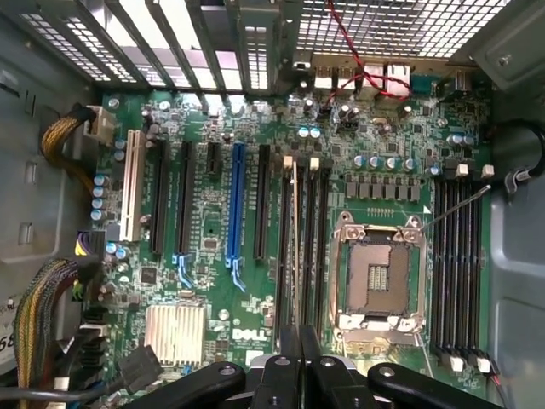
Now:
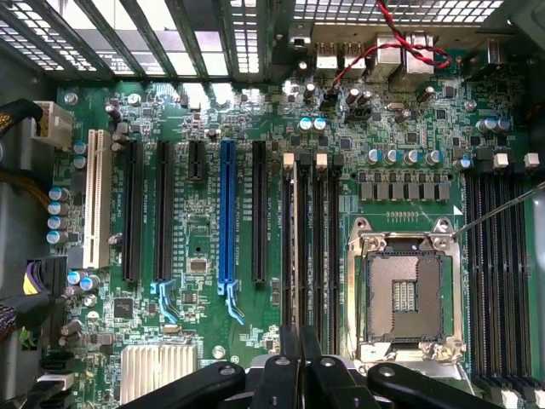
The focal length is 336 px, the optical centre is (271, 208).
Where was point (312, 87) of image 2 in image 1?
[311, 102]
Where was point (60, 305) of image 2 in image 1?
[100, 269]
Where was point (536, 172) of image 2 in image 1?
[493, 181]
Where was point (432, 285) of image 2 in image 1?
[401, 269]
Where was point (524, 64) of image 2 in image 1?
[490, 89]
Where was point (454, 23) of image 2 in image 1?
[426, 57]
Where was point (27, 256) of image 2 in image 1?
[76, 228]
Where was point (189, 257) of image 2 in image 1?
[203, 237]
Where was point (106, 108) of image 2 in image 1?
[143, 113]
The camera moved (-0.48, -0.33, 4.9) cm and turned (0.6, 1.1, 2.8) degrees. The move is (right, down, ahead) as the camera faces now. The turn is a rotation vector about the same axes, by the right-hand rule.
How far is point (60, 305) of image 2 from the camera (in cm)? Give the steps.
In image 1: (100, 269)
Lens distortion: small
With the camera's turn undone = (100, 269) rotated by (-0.6, -1.1, -2.8) degrees = (95, 282)
Disparity in x = 95 - 60 = 35 px
Pixels from centre = 95 - 271 = -176 px
Depth = (focal length * move right - pixels from centre * move ahead) / disparity = (336 * (-0.48) - (-176) * 4.9) / 35 = (-161.28 - (-862.4)) / 35 = 701.12 / 35 = 20.0 cm
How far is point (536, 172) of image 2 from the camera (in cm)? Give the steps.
In image 1: (493, 181)
Lens distortion: small
With the camera's turn undone = (493, 181) rotated by (-0.6, -1.1, -2.8) degrees = (482, 174)
Disparity in x = 482 - 536 = -54 px
Pixels from centre = 482 - 271 = 211 px
Depth = (focal length * move right - pixels from centre * move ahead) / disparity = (336 * (-0.48) - 211 * 4.9) / (-54) = (-161.28 - 1033.9) / (-54) = -1195.18 / (-54) = 22.1 cm
